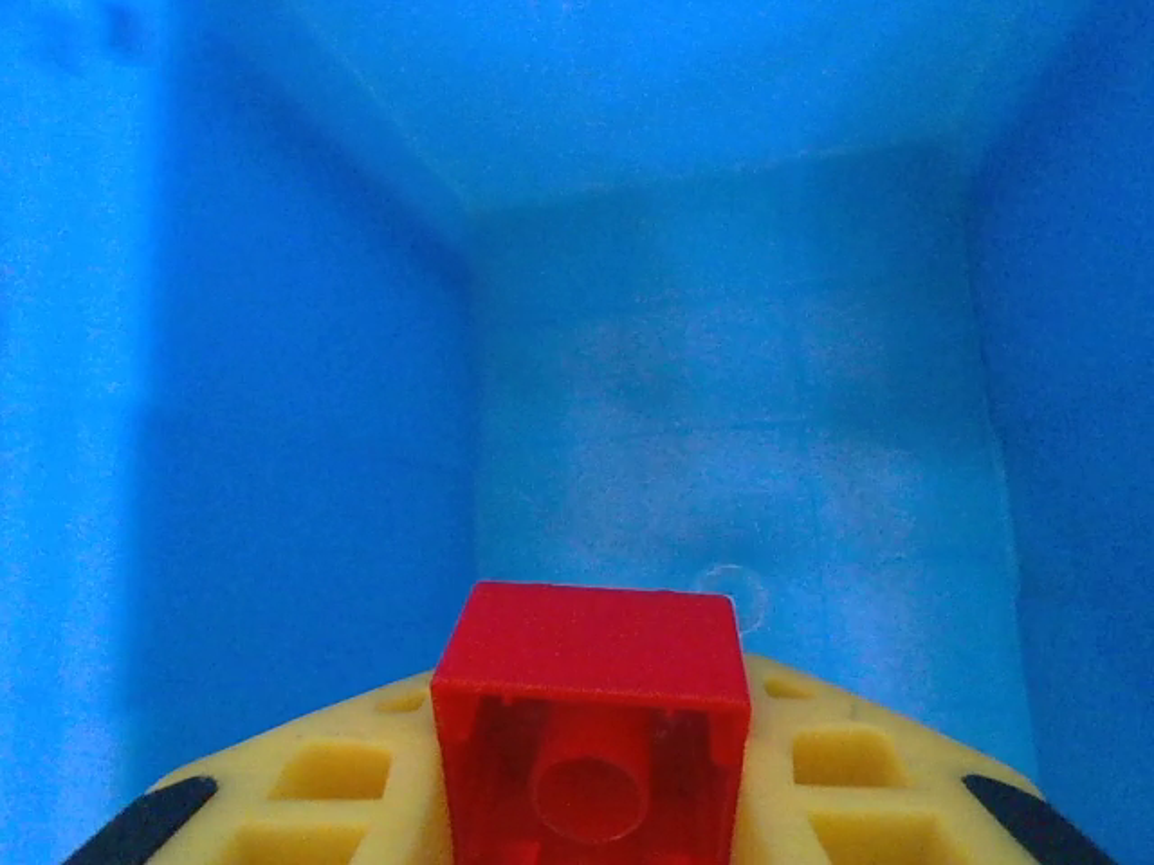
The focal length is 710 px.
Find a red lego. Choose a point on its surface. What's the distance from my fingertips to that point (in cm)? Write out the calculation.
Where the fingertips would meet: pixel (587, 699), depth ≈ 9.3 cm
Red lego: pixel (590, 707), depth ≈ 6.5 cm
Ahead = object depth - fingertip depth = 6.5 - 9.3 = -2.8 cm
Right of the fingertips ≈ 0.0 cm
Down from the fingertips ≈ -1.0 cm
Straight-line distance = √(ahead² + right² + down²) = √((-2.8)² + 0.0² + (-1.0)²) = 3.0 cm
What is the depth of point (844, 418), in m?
0.17
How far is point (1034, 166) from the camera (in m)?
0.13
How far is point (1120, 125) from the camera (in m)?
0.11
